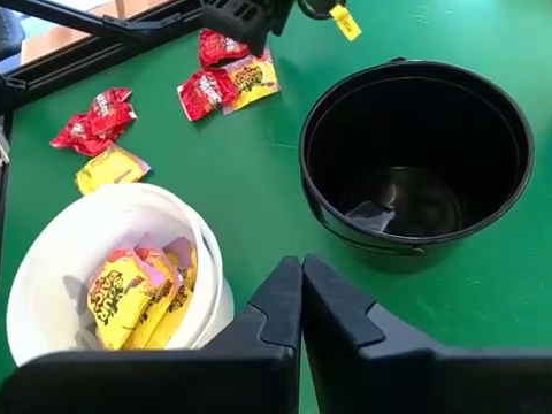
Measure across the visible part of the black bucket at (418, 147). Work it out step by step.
Real size ≈ 14.8 cm
Edges: (309, 205), (514, 103)
Apparent size = √((514 − 309)² + (205 − 103)²) = 229 px
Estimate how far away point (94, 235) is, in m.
0.307
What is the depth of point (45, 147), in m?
0.505
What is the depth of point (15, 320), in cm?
25.1
